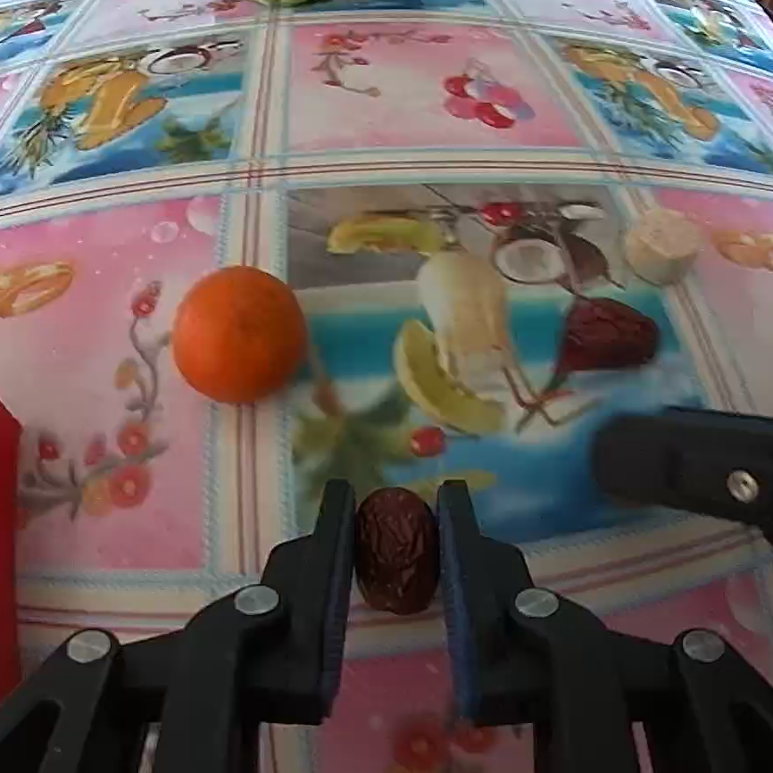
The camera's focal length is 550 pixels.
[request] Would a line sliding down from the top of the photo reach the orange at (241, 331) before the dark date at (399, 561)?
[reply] yes
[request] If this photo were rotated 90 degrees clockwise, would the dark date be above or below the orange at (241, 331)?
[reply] below
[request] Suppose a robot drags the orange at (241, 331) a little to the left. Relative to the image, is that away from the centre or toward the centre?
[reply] away from the centre
